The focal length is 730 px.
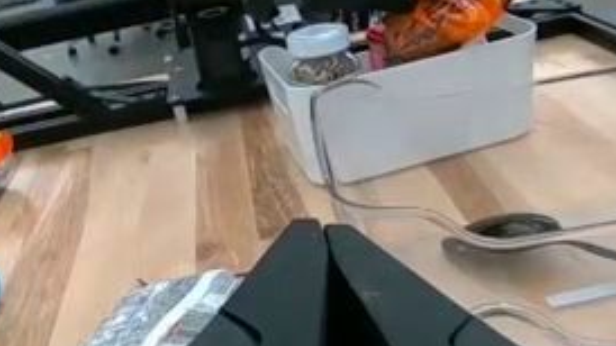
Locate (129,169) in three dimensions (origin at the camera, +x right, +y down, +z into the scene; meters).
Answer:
(-0.161, -0.003, 0.644)

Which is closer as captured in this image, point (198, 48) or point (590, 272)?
point (590, 272)

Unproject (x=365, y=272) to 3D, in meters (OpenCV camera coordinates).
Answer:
(0.006, 0.011, 0.085)

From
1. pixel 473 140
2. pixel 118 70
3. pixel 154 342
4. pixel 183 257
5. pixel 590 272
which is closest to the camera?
pixel 154 342

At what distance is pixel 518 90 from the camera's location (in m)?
0.553

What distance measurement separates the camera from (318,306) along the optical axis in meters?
0.076

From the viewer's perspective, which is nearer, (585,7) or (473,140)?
(473,140)

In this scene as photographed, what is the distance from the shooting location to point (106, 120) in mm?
751

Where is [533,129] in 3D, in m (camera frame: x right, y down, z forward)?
(0.176, -0.035, 0.582)

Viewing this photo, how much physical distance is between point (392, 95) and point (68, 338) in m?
0.270

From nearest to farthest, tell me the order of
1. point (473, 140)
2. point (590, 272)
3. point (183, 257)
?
point (590, 272)
point (183, 257)
point (473, 140)

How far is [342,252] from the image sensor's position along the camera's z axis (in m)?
0.091

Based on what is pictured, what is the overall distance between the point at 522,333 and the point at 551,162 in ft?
0.629

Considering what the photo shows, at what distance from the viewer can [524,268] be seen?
0.420 meters

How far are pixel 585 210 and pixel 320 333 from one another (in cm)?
43.3

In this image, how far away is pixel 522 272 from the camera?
1.364 feet

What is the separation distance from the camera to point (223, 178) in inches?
23.49

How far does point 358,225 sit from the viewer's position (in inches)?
19.37

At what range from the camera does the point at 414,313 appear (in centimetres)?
7.5

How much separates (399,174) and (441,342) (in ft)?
1.593

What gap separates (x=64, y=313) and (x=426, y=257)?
227 mm

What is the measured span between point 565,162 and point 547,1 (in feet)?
1.211

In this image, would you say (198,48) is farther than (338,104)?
Yes
